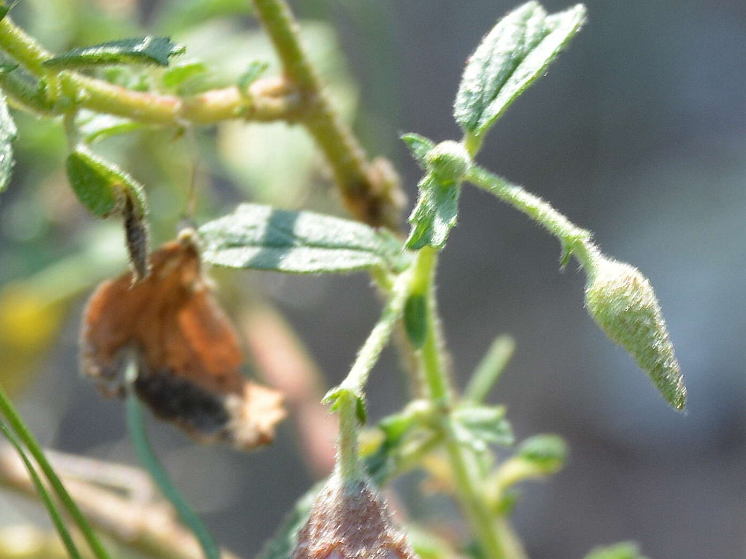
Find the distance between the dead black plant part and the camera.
approx. 92 mm

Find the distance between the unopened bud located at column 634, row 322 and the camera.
approx. 72 mm

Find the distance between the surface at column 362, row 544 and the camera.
approx. 75 mm

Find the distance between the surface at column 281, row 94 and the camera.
approx. 85 mm

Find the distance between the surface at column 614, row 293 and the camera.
approx. 72 mm

